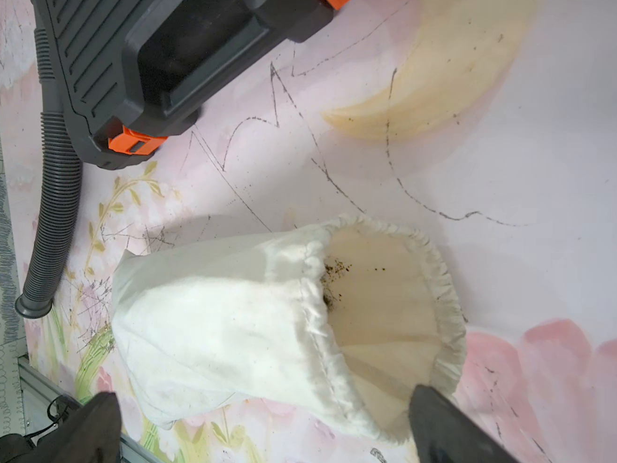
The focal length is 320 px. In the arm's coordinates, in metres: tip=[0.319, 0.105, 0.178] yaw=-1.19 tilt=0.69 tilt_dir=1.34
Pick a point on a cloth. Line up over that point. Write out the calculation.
Cloth: at (314, 317)
Where the gripper would land: (313, 359)
Error right in the image ≈ 0.000 m
Error up in the image ≈ 0.015 m
Image right, in the arm's axes = (cos(yaw), sin(yaw)) = (cos(-1.19), sin(-1.19)) = (0.372, -0.928)
Image up, in the arm's axes = (-sin(yaw), cos(yaw)) = (0.928, 0.372)
Move = error right * image right + error up * image up = 0.000 * (0.372, -0.928) + 0.015 * (0.928, 0.372) = (0.014, 0.006) m
Target = tip + move = (0.319, 0.105) + (0.014, 0.006) = (0.333, 0.111) m
Distance to move = sqrt(0.014^2 + 0.006^2) = 0.015 m
Lined up before the move (within 0.02 m)? 0.015 < 0.02, so yes
